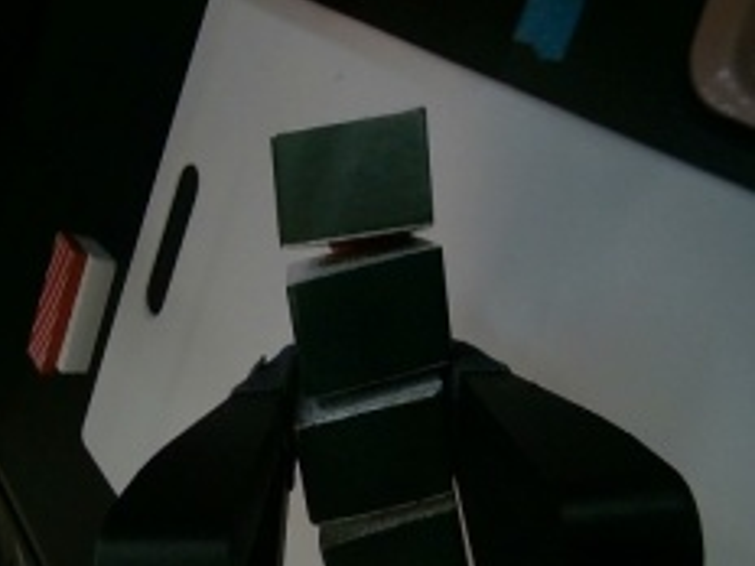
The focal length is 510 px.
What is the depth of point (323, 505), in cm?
11.4
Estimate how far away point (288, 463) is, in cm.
12.0
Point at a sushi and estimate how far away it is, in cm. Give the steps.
Position in the image: (366, 313)
Opposite edges: (293, 338), (445, 301)
Size in the image = sqrt((445 - 293)^2 + (338 - 301)^2) = 156 px
True size ≈ 3.3 cm
Depth = focal length * true size / size in the image = 510 * 3.3 / 156 = 10.8 cm
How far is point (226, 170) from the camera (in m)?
0.33
